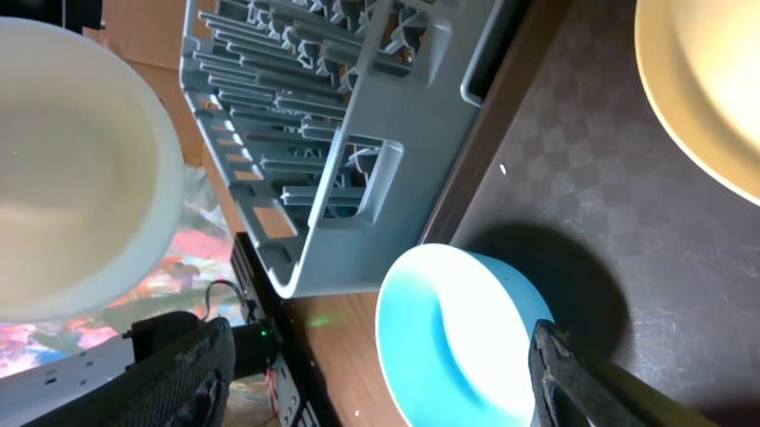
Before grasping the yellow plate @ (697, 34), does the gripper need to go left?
No

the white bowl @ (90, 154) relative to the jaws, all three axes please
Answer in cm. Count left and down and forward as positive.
[+14.1, -1.9, +11.0]

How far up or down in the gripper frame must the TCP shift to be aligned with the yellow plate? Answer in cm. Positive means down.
-7.2

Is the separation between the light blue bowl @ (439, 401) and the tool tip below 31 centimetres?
Yes

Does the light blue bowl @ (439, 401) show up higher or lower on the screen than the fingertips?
Lower

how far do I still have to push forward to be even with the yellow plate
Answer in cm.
10.5

